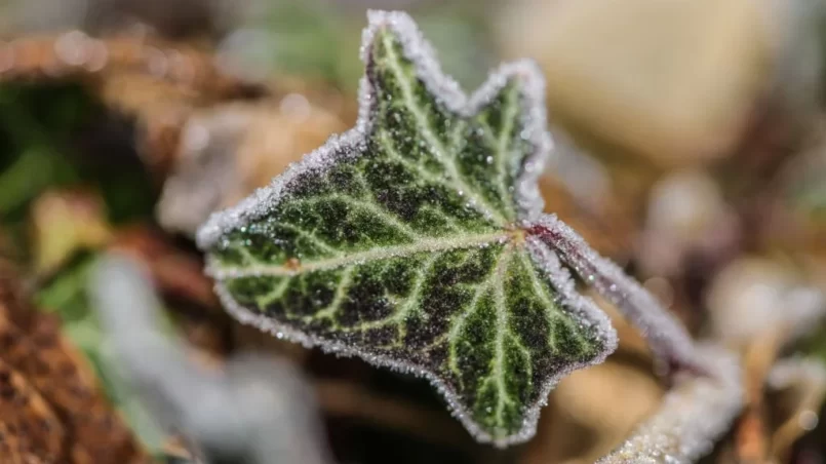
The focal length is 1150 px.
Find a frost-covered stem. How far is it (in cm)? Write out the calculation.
Position in the image: (621, 293)
Opposite edges: (539, 219), (705, 371)
Span in pixels = sqrt((705 - 539)**2 + (371 - 219)**2) = 225 px
Actual span ~ 1.6 cm
Distance from the camera = focal length * actual span / span in pixels = 1150 * 1.6 / 225 = 8.2 cm
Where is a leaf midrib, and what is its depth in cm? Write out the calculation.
Position in the image: (360, 257)
Opposite edges: (212, 275), (510, 236)
Span in pixels = sqrt((510 - 212)**2 + (275 - 236)**2) = 301 px
Actual span ~ 2.1 cm
Distance from the camera = focal length * actual span / span in pixels = 1150 * 2.1 / 301 = 8.0 cm
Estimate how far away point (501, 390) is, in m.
0.078
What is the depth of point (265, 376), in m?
0.107
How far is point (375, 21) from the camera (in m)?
0.079
